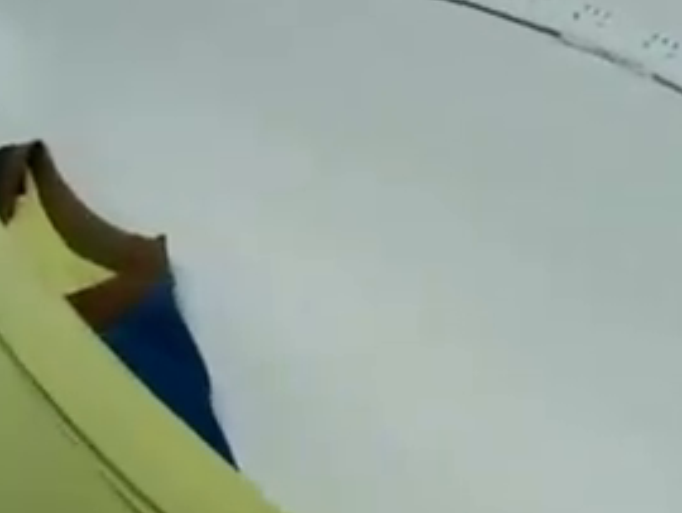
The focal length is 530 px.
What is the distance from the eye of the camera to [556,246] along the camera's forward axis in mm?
172

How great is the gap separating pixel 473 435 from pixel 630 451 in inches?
1.84

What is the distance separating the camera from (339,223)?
0.639 feet

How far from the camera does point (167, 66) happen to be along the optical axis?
29.3 cm

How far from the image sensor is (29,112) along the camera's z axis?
308 mm

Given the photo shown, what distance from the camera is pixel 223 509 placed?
0.136m

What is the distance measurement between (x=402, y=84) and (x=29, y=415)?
0.680 feet

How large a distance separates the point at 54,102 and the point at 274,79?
15.9 cm

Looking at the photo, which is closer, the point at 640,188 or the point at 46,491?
the point at 46,491

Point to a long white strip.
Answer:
(635, 49)

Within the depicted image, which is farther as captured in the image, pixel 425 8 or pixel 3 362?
pixel 425 8

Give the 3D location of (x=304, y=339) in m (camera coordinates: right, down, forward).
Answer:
(-0.012, 0.026, 0.169)

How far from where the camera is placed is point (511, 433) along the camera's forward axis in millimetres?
139

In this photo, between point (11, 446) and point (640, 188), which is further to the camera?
point (640, 188)

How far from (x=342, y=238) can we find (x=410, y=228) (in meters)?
0.024

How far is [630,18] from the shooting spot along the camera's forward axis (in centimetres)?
25.2

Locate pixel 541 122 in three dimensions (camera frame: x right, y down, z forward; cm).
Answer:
(8.3, -5.8, 20.9)

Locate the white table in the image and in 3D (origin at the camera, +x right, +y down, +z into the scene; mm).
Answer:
(594, 350), at (77, 27, 148)

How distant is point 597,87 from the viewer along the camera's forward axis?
21.9 cm
